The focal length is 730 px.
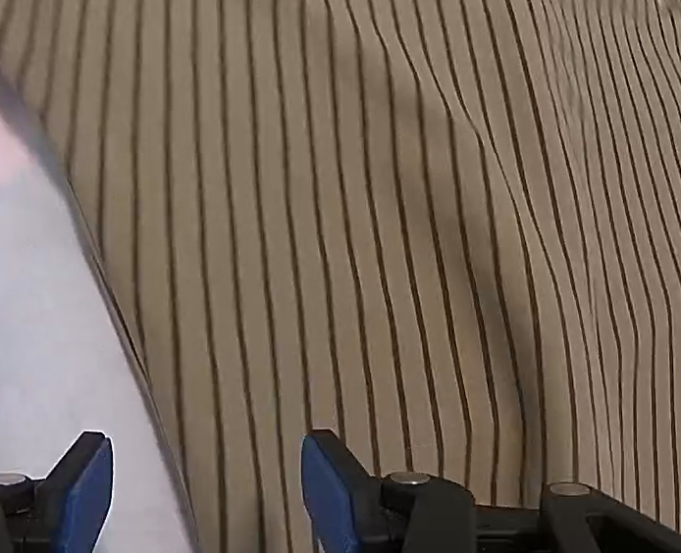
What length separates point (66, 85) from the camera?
0.786 ft

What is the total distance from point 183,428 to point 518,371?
11.6cm

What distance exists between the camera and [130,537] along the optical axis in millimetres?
201

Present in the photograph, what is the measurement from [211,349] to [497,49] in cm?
19.5

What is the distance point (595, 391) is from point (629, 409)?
0.077ft

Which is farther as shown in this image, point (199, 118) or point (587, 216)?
point (587, 216)

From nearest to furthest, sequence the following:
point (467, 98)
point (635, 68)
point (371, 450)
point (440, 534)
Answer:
point (440, 534)
point (371, 450)
point (467, 98)
point (635, 68)

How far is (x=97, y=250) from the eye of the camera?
22.5 centimetres

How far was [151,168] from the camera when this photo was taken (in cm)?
23.8

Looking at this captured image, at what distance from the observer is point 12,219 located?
0.739 ft

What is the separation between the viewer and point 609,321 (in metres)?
0.289

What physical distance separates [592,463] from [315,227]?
0.128 meters

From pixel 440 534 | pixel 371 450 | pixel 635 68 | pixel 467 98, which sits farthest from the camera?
pixel 635 68

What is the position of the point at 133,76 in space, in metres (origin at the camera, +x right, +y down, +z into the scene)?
(-0.072, -0.071, 0.251)

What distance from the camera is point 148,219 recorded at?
23.2 cm

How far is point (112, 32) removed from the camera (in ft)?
0.838

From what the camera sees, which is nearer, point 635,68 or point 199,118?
point 199,118

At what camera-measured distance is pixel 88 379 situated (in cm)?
21.4

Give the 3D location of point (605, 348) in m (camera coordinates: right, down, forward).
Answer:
(0.106, 0.028, 0.282)

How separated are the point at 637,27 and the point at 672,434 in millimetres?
237

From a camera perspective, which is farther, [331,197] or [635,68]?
[635,68]

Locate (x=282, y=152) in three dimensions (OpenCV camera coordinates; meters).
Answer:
(-0.020, -0.044, 0.262)

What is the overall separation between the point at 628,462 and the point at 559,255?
0.280 ft
